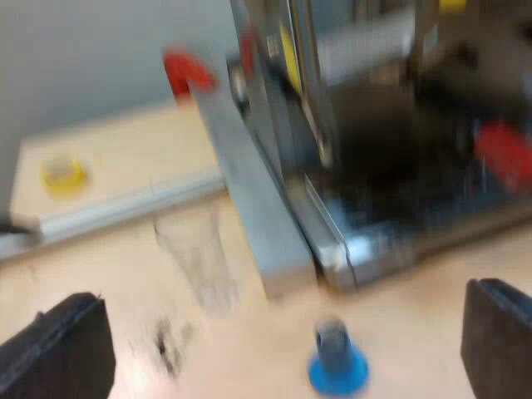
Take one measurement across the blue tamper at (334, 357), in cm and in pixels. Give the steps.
Physical size ~ 4.3 cm
Edge pixels: (312, 357), (364, 357)
Apparent size = 364 - 312 = 52 px
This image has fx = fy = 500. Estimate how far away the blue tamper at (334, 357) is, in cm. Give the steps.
Depth = focal length * physical size / apparent size = 500 * 4.3 / 52 = 41.3 cm
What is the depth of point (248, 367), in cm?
44.6
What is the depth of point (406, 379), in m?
0.414
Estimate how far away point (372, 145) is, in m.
0.538
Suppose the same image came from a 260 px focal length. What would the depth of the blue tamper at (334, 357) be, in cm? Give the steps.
Depth = focal length * physical size / apparent size = 260 * 4.3 / 52 = 21.5 cm
